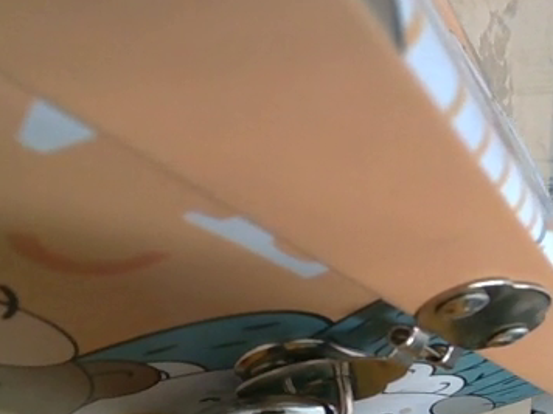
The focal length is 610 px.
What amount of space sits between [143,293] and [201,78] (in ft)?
0.090

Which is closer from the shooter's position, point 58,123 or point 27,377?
point 58,123

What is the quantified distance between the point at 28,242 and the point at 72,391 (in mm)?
35

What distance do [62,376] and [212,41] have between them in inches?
2.07

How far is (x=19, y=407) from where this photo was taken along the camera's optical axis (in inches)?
3.17

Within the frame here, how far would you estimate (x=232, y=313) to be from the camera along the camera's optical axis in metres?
0.064

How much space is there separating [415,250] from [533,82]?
53.0cm

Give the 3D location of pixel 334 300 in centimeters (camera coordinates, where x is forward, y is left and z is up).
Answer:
(6.5, -0.6, -1.0)

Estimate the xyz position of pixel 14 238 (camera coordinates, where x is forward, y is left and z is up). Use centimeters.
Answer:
(4.9, 2.1, -0.3)

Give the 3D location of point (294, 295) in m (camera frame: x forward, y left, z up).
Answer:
(0.062, -0.002, -0.009)

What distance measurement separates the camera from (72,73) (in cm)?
3.7

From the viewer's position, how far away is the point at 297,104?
0.134ft

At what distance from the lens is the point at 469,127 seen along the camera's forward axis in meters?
0.045

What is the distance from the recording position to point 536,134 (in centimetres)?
54.7

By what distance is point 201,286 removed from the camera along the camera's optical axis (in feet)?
0.192

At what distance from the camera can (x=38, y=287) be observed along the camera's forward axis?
55mm

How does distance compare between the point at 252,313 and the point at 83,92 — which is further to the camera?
the point at 252,313

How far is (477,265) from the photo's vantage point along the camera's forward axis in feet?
0.191

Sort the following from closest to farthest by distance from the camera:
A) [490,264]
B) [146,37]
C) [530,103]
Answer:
[146,37]
[490,264]
[530,103]

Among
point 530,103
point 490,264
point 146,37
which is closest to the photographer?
point 146,37

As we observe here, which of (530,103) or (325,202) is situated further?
(530,103)

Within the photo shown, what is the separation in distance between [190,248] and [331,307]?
0.020m
